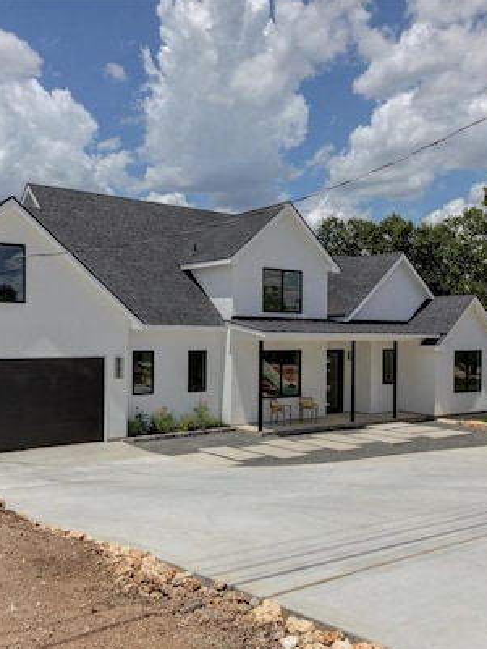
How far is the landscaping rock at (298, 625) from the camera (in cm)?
519.9
